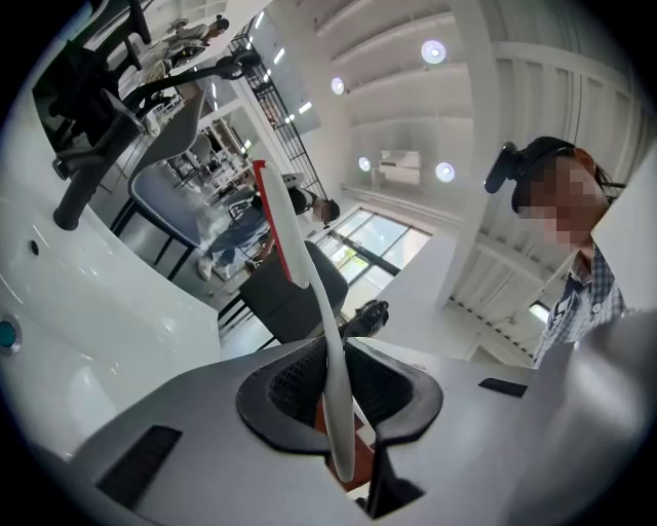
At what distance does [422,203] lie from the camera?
4.310m

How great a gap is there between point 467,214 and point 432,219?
338.4 centimetres

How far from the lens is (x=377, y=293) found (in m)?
3.877

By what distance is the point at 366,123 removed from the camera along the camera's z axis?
4411mm

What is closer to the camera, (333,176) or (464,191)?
(464,191)

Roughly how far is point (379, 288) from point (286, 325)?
3622mm

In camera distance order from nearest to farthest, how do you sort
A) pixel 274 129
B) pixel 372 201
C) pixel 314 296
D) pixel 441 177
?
pixel 314 296 → pixel 441 177 → pixel 274 129 → pixel 372 201

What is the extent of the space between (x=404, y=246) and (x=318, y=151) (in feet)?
15.074

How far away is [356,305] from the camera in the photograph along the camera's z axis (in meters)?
3.873

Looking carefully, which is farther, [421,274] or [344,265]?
[344,265]

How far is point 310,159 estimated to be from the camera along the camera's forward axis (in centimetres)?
515.8

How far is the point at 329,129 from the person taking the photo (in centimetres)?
482.9

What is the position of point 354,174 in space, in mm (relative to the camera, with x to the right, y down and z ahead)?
(954, -3733, 6175)

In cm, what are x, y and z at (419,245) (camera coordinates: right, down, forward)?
(254.9, -46.2, 422.5)

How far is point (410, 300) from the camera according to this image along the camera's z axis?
3.138 m

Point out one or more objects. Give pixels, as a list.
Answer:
- squeegee (329, 327)

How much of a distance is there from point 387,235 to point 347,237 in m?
1.403

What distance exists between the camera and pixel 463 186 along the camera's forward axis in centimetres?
340.5
